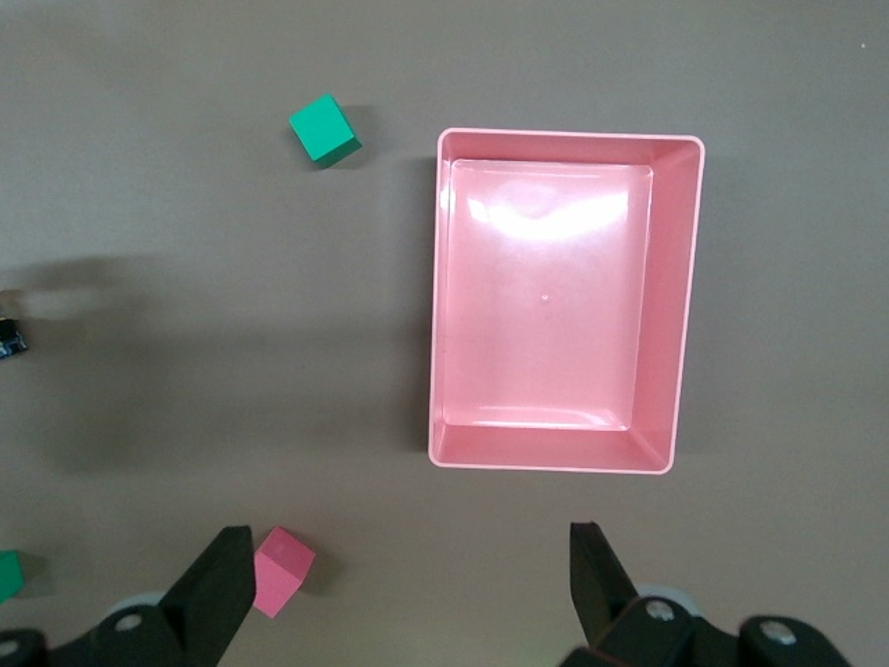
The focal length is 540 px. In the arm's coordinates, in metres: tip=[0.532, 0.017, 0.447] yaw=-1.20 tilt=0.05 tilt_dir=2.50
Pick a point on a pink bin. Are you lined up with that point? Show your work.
Pink bin: at (682, 277)
Spot straight below the gripper: (451, 331)
Error right in the image ≈ 0.222 m
Error up in the image ≈ 0.062 m
Image right, in the arm's axes = (cos(yaw), sin(yaw)) = (cos(-1.20), sin(-1.20)) = (0.362, -0.932)
Image up, in the arm's axes = (-sin(yaw), cos(yaw)) = (0.932, 0.362)
Move = error right * image right + error up * image up = 0.222 * (0.362, -0.932) + 0.062 * (0.932, 0.362) = (0.138, -0.184) m
New position = tip + move = (0.532, 0.017) + (0.138, -0.184) = (0.670, -0.167) m
Distance to move = sqrt(0.138^2 + (-0.184)^2) = 0.230 m
Lined up (within 0.02 m)? 0.230 >= 0.02, so no
